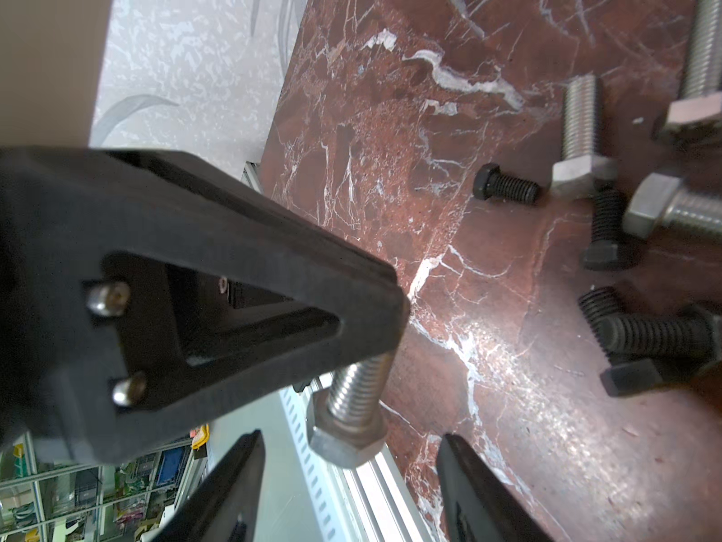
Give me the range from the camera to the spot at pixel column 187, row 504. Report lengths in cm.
It's about 6.4 cm away.
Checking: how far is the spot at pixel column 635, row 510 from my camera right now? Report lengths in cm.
13.1 cm, roughly.
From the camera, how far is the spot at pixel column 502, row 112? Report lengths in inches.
The camera is 7.4 in from the spot at pixel column 502, row 112.
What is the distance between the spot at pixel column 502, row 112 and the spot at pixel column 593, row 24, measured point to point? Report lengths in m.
0.050 m or so.
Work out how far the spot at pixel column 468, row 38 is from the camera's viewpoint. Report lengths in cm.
Around 21.1 cm.
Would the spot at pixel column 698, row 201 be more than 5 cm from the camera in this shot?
yes
